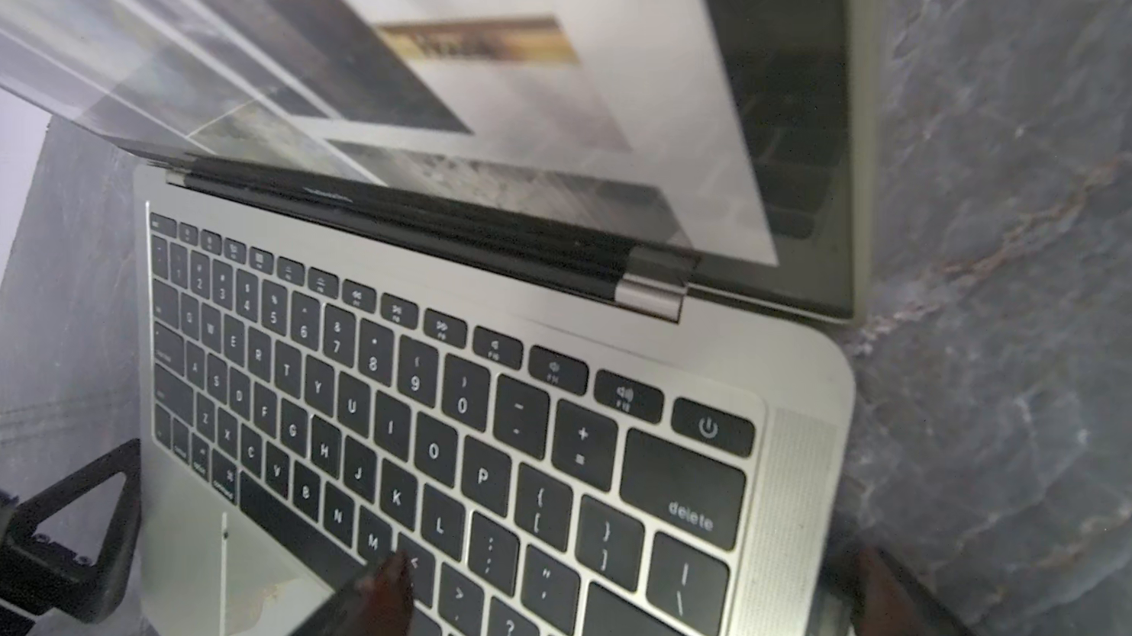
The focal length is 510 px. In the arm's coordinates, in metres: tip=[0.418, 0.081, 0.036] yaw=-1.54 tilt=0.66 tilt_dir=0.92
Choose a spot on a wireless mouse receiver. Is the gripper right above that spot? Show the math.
Wireless mouse receiver: pixel (830, 627)
Where the gripper would land: (663, 547)
Offset right in the image ~ 0.032 m
Offset up in the image ~ -0.010 m
Image right, in the arm's axes = (cos(yaw), sin(yaw)) = (cos(-1.54), sin(-1.54)) = (0.031, -1.000)
Image up, in the arm's axes = (-sin(yaw), cos(yaw)) = (1.000, 0.031)
Move = offset right * image right + offset up * image up = 0.032 * (0.031, -1.000) + (-0.010) * (1.000, 0.031) = (-0.009, -0.032) m
Goal = tip + move = (0.418, 0.081) + (-0.009, -0.032) = (0.409, 0.049) m
Length of the move = sqrt((-0.009)**2 + (-0.032)**2) = 0.033 m
Lined up (within 0.02 m)? 0.033 >= 0.02, so no
